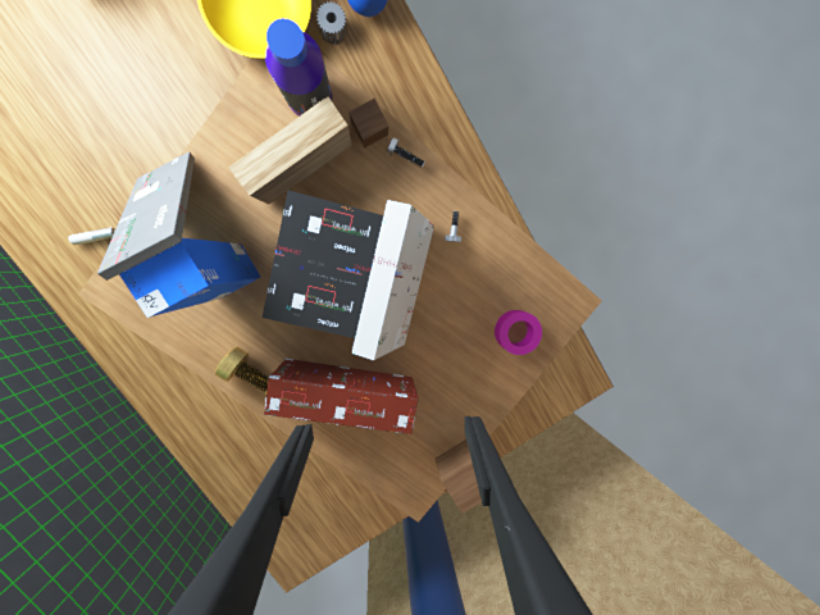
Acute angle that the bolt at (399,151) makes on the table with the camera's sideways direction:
28 degrees
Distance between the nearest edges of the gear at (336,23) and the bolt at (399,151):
11.3 cm
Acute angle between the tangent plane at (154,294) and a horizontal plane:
0 degrees
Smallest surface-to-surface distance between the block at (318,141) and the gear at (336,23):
7.8 cm
